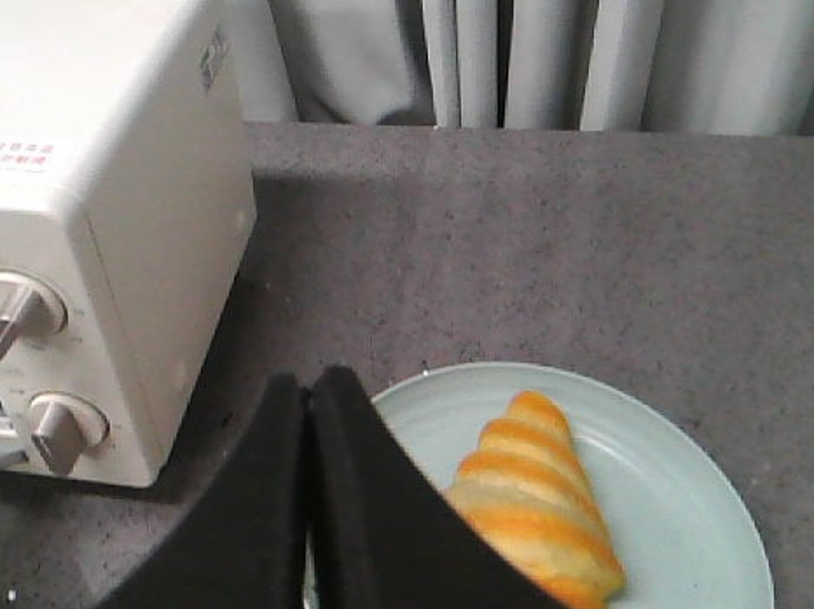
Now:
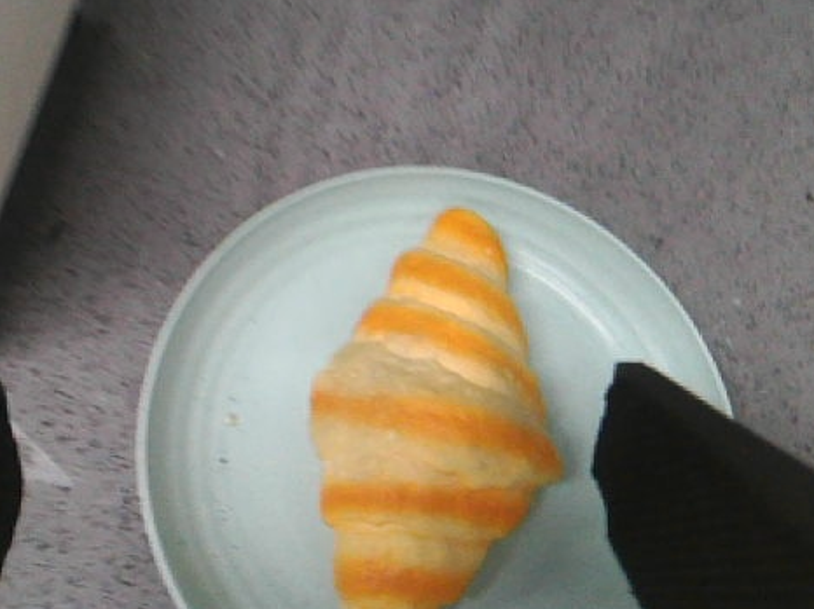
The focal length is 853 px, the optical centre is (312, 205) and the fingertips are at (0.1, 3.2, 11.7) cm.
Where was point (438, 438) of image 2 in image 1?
[520, 538]
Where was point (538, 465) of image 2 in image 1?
[601, 561]
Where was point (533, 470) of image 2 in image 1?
[597, 565]
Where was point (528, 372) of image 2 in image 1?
[589, 501]
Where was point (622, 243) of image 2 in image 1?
[666, 420]
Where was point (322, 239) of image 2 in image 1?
[424, 420]
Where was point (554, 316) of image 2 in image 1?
[615, 477]
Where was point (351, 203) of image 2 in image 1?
[446, 390]
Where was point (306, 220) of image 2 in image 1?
[411, 404]
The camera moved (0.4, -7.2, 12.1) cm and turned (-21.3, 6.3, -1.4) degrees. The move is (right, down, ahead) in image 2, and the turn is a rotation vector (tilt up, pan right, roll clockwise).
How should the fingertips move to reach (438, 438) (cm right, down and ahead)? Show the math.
In image 1: (520, 538)
Lens distortion: small
Corrected for the turn = (520, 538) rotated by (21.3, -6.3, 1.4) degrees = (407, 206)
Parallax in y = 206 - 438 = -232 px
Pixels from centre = 206 - 205 = 1 px
Depth = (focal length * move down - pixels from centre * move ahead) / parallax = (853 * (-7.2) - 1 * 12.1) / (-232) = (-6141.6 - 12.1) / (-232) = -6153.7 / (-232) = 26.5 cm
Right of the camera = (x - centre x) * depth / focal length = (438 - 312) * 26.5 / 853 = 3.9 cm
Down from the camera = (y - centre y) * depth / focal length = (438 - 205) * 26.5 / 853 = 7.2 cm
Offset = (right, down, depth) - fingertips = (3.9, 7.2, 26.5) - (0.1, 3.2, 11.7) = (3.8, 4.0, 14.8) cm
Is that point where the fingertips would close? no
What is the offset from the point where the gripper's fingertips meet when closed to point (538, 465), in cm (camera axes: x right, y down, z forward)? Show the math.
In image 1: (601, 561)
Lens distortion: small
Corrected for the turn = (601, 561) rotated by (21.3, -6.3, 1.4) degrees = (477, 225)
Parallax in y = 225 - 465 = -240 px
Pixels from centre = 225 - 205 = 20 px
Depth = (focal length * move down - pixels from centre * move ahead) / parallax = (853 * (-7.2) - 20 * 12.1) / (-240) = (-6141.6 - 242) / (-240) = -6383.6 / (-240) = 26.6 cm
Right of the camera = (x - centre x) * depth / focal length = (538 - 312) * 26.6 / 853 = 7.0 cm
Down from the camera = (y - centre y) * depth / focal length = (465 - 205) * 26.6 / 853 = 8.1 cm
Offset = (right, down, depth) - fingertips = (7.0, 8.1, 26.6) - (0.1, 3.2, 11.7) = (6.9, 4.9, 14.9) cm
Is that point where the fingertips would close? no
